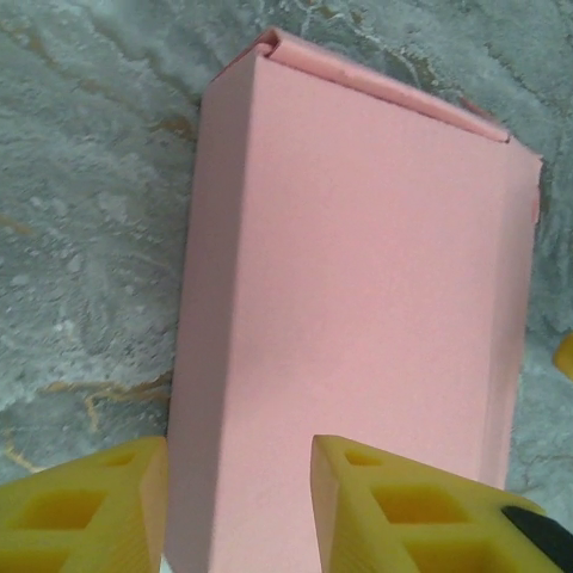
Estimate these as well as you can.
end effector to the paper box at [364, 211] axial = 62 millimeters
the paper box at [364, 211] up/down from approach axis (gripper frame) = 33 millimeters up
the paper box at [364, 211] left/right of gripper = right
